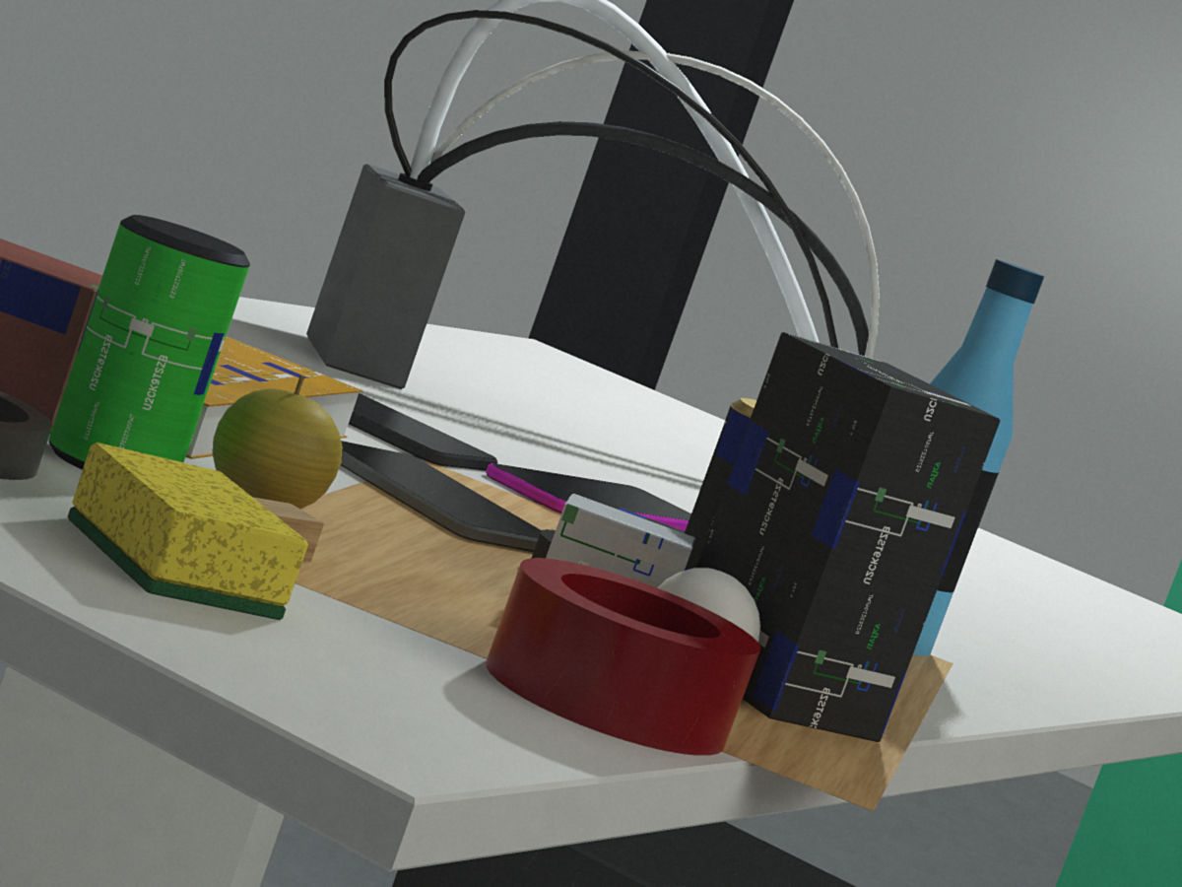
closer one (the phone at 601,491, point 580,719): Point 580,719.
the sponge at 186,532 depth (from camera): 1.28 m.
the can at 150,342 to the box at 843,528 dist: 0.34 m.
